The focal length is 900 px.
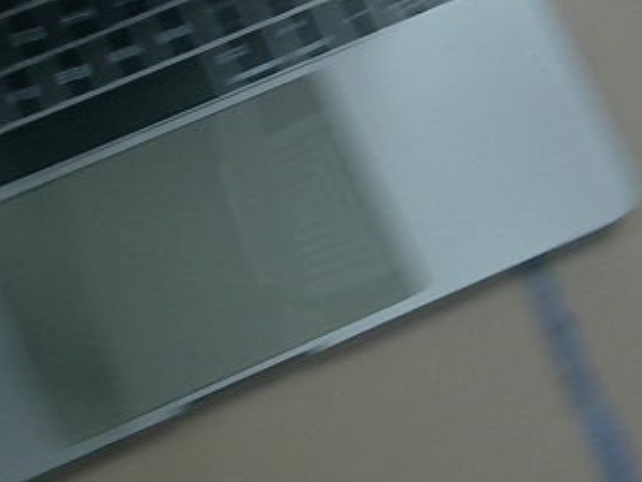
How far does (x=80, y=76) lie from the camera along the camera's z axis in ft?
0.970

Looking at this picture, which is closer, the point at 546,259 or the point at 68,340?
the point at 68,340

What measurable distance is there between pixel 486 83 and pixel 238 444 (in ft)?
0.494

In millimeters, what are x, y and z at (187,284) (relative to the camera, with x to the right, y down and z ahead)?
(-45, 15, 299)

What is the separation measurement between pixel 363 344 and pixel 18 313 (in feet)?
0.381

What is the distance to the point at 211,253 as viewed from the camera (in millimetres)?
301

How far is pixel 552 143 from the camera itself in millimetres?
320

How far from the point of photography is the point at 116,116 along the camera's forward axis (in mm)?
297

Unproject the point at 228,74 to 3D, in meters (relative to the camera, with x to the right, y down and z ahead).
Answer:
(-0.031, -0.057, 0.303)

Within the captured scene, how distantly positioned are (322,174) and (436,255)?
1.87 inches

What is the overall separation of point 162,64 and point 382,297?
109mm

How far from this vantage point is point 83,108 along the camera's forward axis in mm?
295

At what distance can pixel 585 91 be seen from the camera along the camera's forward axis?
12.82 inches

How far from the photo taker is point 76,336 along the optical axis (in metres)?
0.292

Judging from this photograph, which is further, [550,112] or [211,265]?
[550,112]

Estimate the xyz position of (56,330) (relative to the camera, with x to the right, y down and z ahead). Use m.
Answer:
(-0.087, 0.030, 0.291)

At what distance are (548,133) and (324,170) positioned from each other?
8.0 cm

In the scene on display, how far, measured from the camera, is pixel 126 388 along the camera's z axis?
293 millimetres

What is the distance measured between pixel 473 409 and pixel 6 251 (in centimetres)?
16.6

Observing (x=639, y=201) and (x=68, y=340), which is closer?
(x=68, y=340)

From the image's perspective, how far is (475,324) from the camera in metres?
0.315
